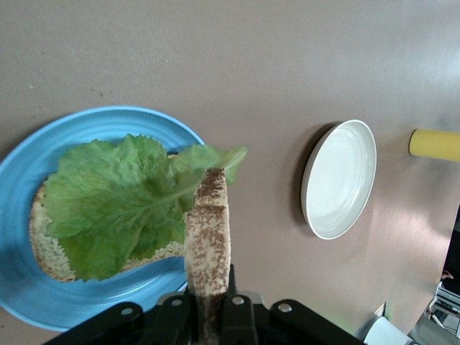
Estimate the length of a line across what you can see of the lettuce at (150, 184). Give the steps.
True size: about 16.0 cm
Edges: (46, 233), (223, 151)
Apparent size = sqrt((223 - 46)^2 + (233 - 151)^2) = 195 px
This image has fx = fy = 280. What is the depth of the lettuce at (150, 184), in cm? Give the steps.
Depth = focal length * true size / apparent size = 280 * 16.0 / 195 = 23.0 cm
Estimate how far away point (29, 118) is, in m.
0.204
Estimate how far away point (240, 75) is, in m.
0.310
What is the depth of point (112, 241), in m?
0.221
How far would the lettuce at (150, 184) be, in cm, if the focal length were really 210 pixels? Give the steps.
Depth = focal length * true size / apparent size = 210 * 16.0 / 195 = 17.2 cm
